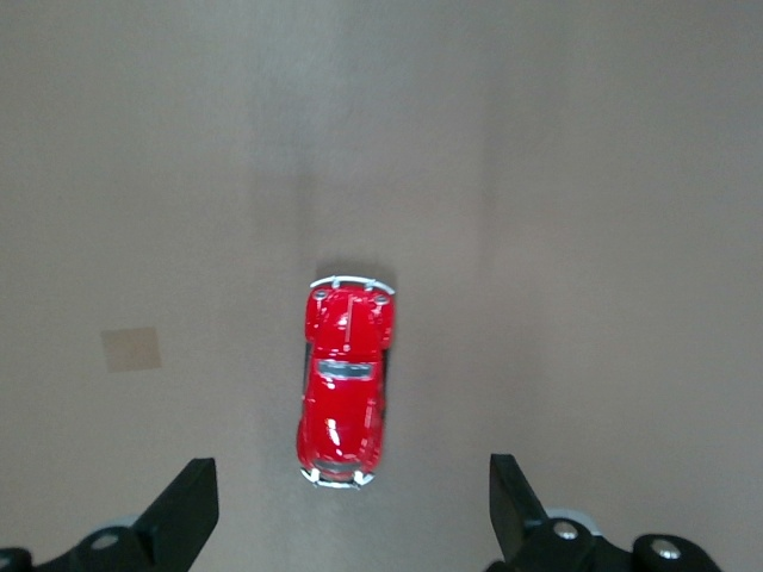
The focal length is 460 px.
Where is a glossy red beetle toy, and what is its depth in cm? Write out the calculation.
Position in the image: (351, 309)
Edges: (304, 378), (384, 385)
Size in the image = sqrt((384 - 304)^2 + (385 - 378)^2) = 80 px
Real size: about 4.1 cm
Distance = focal length * real size / size in the image = 460 * 4.1 / 80 = 23.6 cm
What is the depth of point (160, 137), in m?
0.23
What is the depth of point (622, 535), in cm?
28.0
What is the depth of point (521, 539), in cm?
11.3
